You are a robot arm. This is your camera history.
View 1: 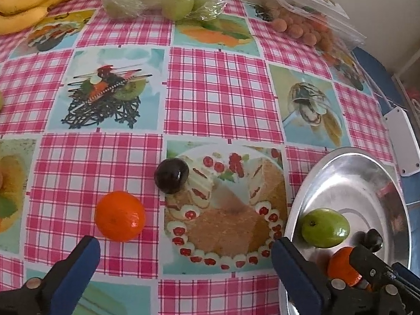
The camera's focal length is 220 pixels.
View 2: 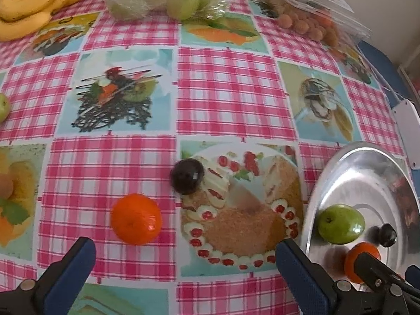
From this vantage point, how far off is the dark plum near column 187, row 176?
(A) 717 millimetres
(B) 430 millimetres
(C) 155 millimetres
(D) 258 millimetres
C
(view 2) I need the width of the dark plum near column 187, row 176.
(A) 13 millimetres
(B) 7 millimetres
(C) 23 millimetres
C
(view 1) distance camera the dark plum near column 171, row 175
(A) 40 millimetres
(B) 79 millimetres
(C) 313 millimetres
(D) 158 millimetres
D
